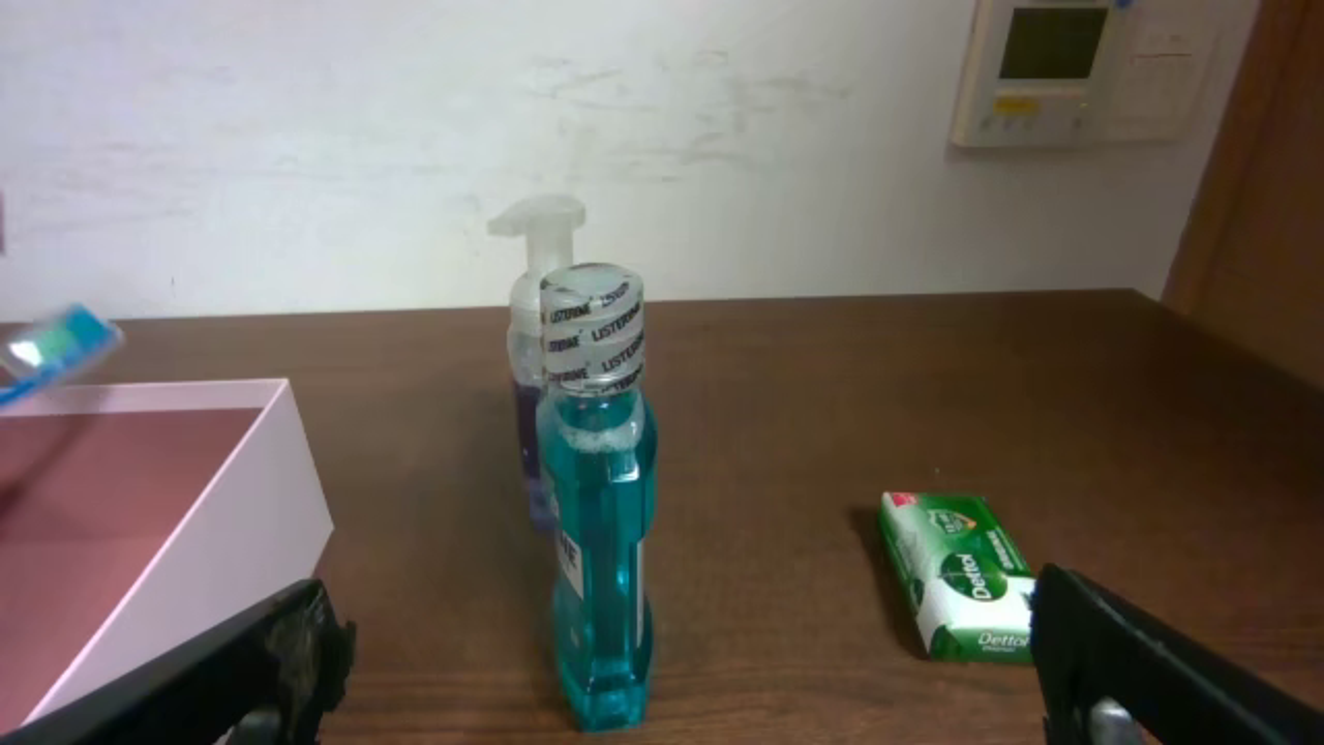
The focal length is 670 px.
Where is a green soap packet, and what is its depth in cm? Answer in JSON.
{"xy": [963, 570], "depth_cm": 29.4}
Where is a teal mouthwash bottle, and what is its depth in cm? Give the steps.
Position in the image: (594, 414)
Edges: (549, 497), (654, 497)
Size in pixels = 654 - 549 = 105 px
Real size ≈ 3.3 cm
Distance = focal length · real size / size in pixels = 670 · 3.3 / 105 = 21.1 cm
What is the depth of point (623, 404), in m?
0.208
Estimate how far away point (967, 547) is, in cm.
30.5
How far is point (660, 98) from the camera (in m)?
0.557
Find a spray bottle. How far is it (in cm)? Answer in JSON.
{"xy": [545, 218], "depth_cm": 58.6}
